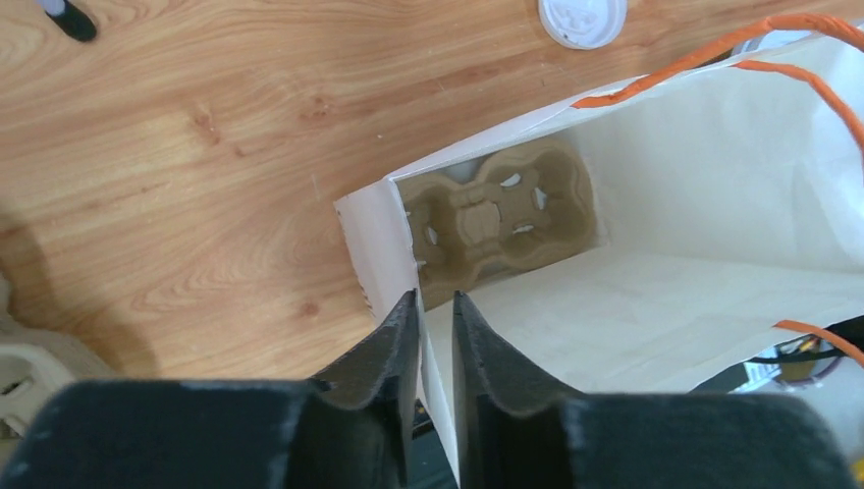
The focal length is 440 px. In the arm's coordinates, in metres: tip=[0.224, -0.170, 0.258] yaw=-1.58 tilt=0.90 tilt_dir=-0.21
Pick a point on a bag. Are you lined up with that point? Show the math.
Bag: at (718, 147)
Going straight down, the gripper lands at: (366, 263)
Error right in the image ≈ 0.178 m
Error up in the image ≈ 0.077 m
Image right, in the arm's axes = (cos(yaw), sin(yaw)) = (cos(-1.58), sin(-1.58)) = (-0.009, -1.000)
Image up, in the arm's axes = (-sin(yaw), cos(yaw)) = (1.000, -0.009)
Move = error right * image right + error up * image up = 0.178 * (-0.009, -1.000) + 0.077 * (1.000, -0.009) = (0.075, -0.179) m
New position = tip + move = (0.224, -0.170) + (0.075, -0.179) = (0.299, -0.349) m
Length of the move = sqrt(0.075^2 + (-0.179)^2) = 0.194 m
Lined up (within 0.02 m)? 0.194 >= 0.02, so no
